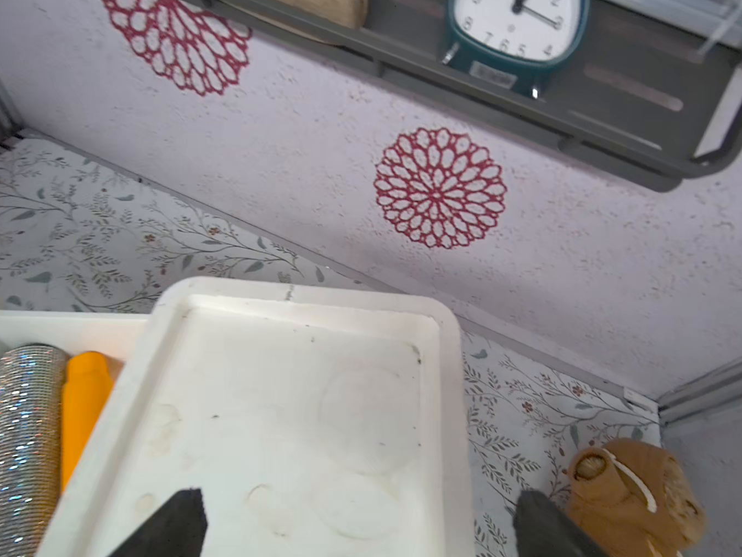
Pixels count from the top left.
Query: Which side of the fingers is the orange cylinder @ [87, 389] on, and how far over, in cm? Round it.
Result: left 20
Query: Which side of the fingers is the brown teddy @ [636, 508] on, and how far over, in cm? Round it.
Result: right 28
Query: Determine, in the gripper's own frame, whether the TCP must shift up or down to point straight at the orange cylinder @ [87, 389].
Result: down
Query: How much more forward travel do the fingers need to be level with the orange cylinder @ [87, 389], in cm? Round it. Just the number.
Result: 15
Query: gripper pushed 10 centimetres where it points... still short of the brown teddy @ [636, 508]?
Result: Yes
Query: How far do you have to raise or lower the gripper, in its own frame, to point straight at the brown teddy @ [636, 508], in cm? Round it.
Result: down 26
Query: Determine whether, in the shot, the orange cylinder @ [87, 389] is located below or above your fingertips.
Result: Above
